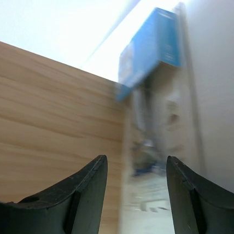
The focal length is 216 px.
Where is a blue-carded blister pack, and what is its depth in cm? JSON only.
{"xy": [152, 60], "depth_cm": 17.7}
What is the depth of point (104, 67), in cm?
34.9
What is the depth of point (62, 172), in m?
0.200
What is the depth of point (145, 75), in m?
0.183
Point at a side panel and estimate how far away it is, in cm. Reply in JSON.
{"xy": [29, 109], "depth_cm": 19.0}
